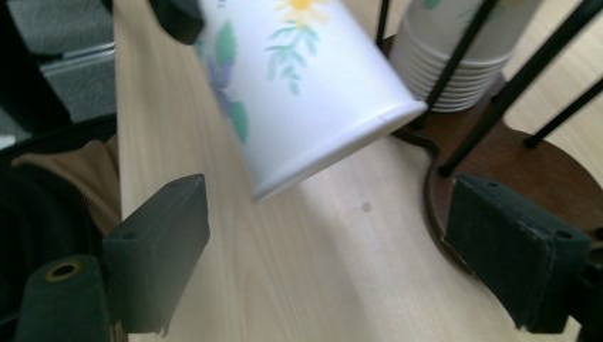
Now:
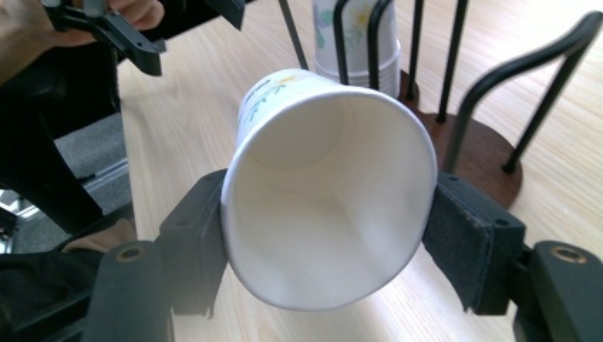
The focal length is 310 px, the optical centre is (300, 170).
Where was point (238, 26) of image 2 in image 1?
out of view
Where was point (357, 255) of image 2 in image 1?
out of view
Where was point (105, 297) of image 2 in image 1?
on the gripper
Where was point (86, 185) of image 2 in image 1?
[48, 66]
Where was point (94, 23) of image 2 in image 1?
out of view
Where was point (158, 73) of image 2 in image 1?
moved
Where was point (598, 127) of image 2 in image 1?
out of view
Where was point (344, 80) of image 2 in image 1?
[451, 69]
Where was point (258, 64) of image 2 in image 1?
out of view
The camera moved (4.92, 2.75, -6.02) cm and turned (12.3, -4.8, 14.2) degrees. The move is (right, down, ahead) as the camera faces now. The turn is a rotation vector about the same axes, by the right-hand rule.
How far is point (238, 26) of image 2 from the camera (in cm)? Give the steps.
In image 1: out of view, so can't triangulate
Estimated depth ≈ 24.7 cm
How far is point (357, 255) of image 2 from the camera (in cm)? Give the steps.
In image 1: out of view, so can't triangulate
Estimated depth ≈ 10.2 cm
